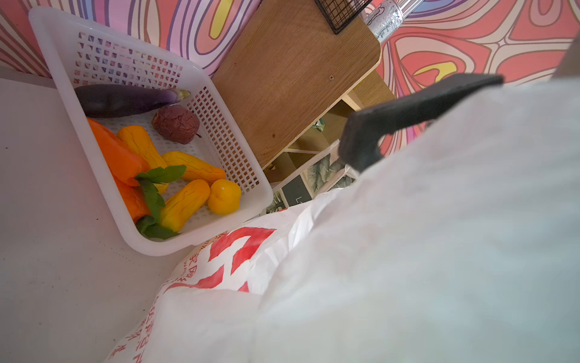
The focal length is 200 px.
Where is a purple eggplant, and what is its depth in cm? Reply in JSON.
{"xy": [107, 101], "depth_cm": 32.8}
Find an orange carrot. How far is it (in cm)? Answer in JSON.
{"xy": [125, 163], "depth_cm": 27.9}
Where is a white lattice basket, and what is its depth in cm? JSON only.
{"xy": [91, 54], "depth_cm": 32.6}
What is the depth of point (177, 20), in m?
0.381
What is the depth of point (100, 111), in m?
0.323
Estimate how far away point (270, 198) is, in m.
0.415
